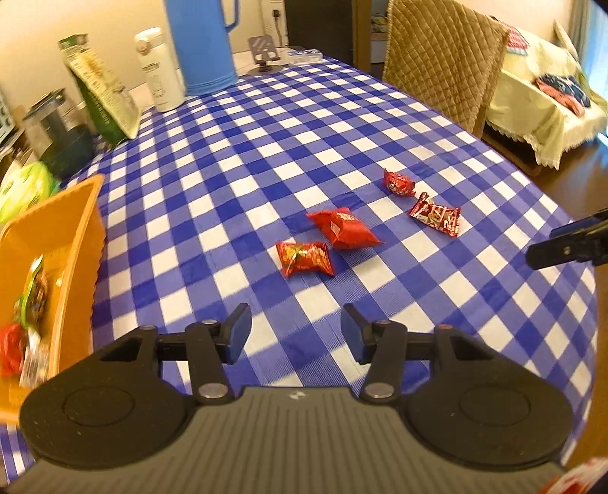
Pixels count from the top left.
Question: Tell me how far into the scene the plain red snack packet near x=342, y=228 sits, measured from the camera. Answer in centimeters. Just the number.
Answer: 22.8

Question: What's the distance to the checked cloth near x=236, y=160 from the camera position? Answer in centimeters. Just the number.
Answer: 35.2

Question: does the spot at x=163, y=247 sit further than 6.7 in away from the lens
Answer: yes

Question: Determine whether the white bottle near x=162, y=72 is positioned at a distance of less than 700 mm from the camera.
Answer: yes

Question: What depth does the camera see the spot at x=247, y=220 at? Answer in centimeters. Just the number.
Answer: 28.3

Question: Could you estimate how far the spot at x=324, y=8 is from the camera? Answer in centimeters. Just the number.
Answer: 81.1

